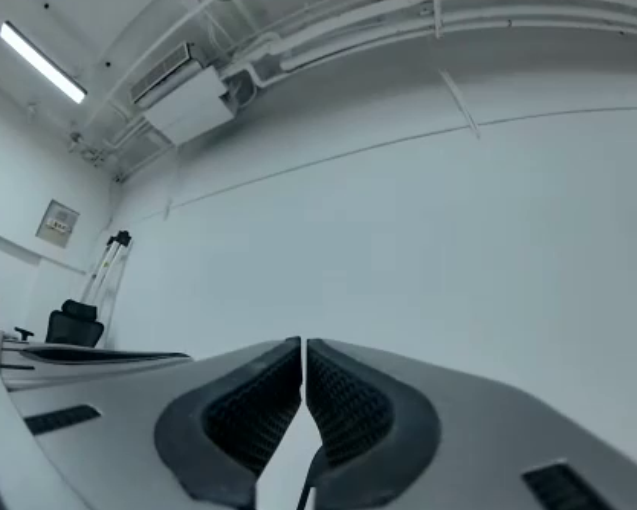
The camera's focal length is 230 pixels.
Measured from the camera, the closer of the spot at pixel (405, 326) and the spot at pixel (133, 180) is the spot at pixel (405, 326).
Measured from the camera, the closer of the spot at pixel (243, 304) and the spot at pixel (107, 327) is the spot at pixel (243, 304).
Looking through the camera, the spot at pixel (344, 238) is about 1103 mm away.
